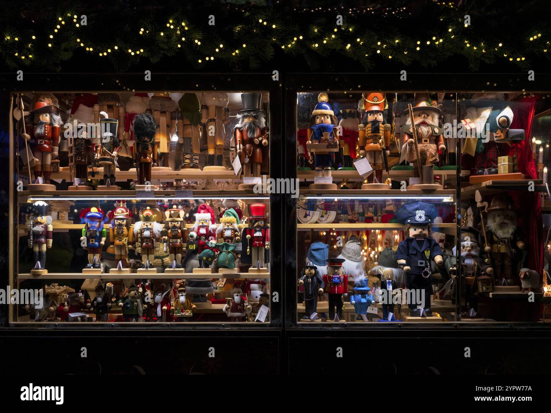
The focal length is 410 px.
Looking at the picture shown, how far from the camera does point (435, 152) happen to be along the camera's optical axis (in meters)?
3.69

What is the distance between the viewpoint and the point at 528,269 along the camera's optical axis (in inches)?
142

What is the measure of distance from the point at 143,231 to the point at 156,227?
12 centimetres

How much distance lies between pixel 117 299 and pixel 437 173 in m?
3.17

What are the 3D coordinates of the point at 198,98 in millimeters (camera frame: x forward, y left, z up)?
(3810, 721, 1011)

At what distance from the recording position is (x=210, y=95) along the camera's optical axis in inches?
148

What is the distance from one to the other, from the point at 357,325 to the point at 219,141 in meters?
2.09

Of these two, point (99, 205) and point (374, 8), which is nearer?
point (374, 8)

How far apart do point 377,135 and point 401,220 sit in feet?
2.68

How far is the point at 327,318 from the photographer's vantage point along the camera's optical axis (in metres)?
3.55

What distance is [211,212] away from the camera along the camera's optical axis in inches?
151

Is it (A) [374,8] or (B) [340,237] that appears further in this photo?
(B) [340,237]

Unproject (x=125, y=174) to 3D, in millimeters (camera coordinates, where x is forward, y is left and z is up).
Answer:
(3791, 1407, 297)

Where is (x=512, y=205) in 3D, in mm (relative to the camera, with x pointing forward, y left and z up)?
(3663, -2148, 6)

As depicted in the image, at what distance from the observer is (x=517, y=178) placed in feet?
11.7

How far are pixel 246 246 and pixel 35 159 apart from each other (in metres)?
2.02

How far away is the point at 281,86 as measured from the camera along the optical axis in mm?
3330

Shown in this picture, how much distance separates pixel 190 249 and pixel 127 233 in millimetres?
608

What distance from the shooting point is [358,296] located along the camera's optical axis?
368cm

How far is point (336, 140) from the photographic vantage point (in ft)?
12.1
